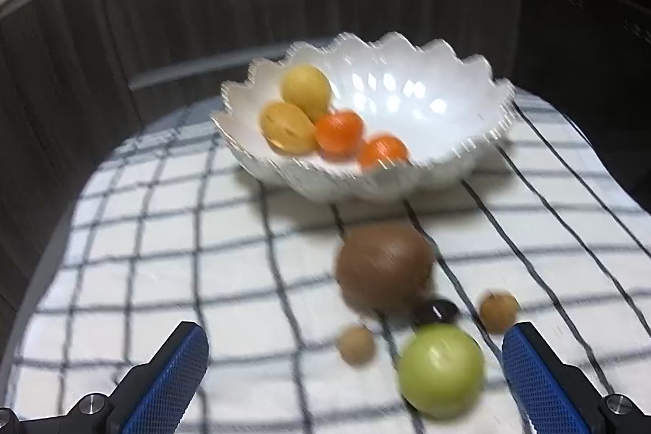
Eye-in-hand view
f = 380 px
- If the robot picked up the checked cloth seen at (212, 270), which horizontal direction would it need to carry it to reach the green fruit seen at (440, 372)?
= right
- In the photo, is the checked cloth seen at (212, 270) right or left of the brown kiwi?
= left
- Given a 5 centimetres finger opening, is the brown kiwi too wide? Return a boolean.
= true
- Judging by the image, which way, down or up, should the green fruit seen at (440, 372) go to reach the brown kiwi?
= up
